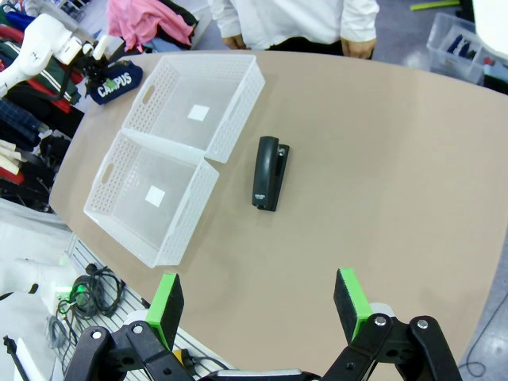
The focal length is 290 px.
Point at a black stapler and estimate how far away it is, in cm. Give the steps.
Location: (272, 154)
Endpoints: (261, 208), (275, 138)
Size in pixels = sqrt((275 - 261)**2 + (208 - 138)**2) = 71 px
True size ~ 11.3 cm
Depth = focal length * true size / size in pixels = 290 * 11.3 / 71 = 46.2 cm
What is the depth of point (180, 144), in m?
0.504
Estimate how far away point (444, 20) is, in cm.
118.2
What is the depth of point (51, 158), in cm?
255.9
